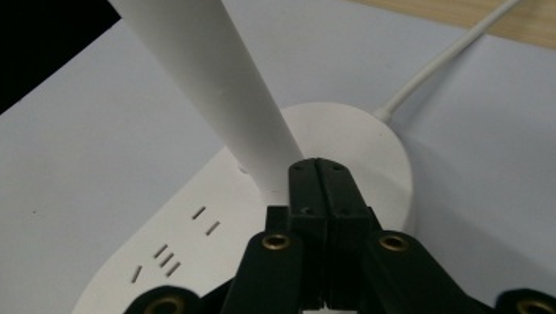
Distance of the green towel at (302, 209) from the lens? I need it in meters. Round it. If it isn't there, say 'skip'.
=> skip
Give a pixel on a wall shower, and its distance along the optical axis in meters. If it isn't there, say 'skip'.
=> skip
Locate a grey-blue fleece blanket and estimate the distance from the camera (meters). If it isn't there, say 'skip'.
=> skip
